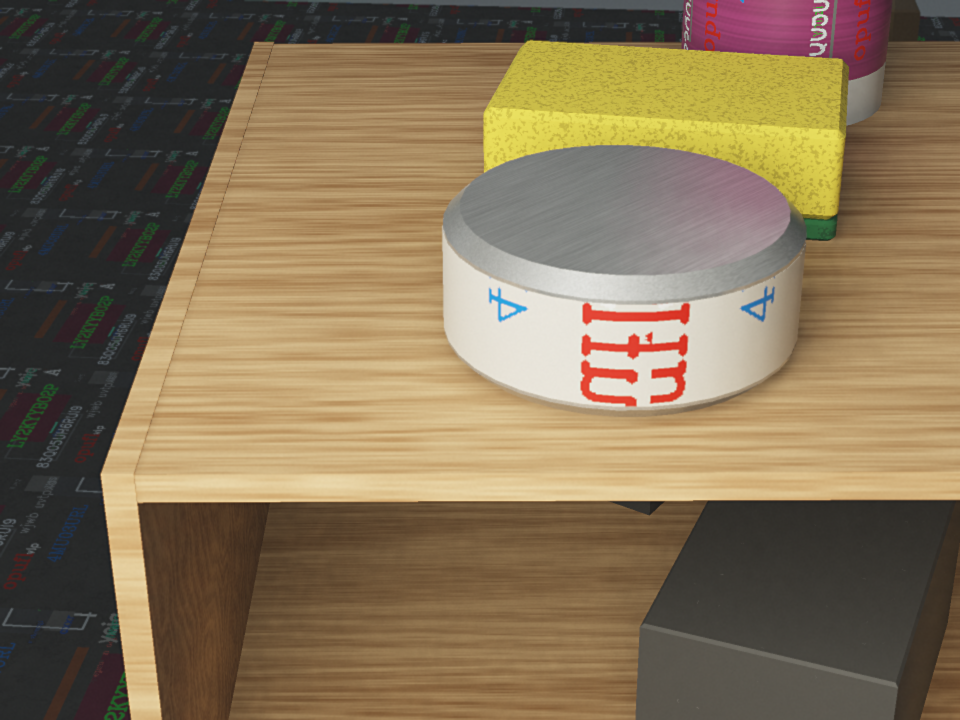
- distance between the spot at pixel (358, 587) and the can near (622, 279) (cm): 22
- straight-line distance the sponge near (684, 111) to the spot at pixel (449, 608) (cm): 18
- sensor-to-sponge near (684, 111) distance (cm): 48
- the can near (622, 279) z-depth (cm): 38
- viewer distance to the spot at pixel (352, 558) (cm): 58
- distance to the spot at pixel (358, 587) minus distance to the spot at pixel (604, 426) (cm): 18
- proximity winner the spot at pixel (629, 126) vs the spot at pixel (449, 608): spot at pixel (629, 126)
